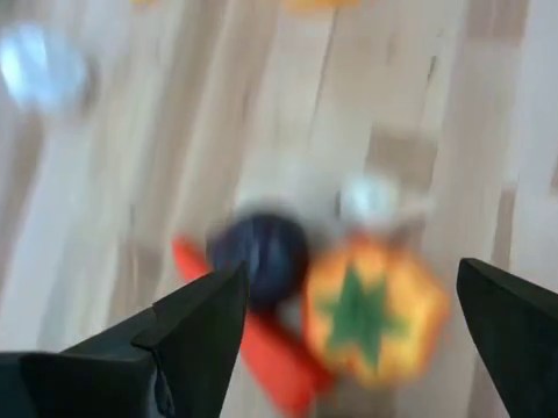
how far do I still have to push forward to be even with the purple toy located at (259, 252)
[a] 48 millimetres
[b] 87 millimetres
b
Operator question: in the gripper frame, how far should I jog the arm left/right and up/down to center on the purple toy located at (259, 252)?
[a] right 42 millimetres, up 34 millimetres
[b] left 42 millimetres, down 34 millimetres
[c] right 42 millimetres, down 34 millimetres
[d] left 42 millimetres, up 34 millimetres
b
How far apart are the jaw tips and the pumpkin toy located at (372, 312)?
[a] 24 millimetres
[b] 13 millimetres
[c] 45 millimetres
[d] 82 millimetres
d
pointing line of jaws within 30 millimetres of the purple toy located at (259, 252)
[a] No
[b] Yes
a
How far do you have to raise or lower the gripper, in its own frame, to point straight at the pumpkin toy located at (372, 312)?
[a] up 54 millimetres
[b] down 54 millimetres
b
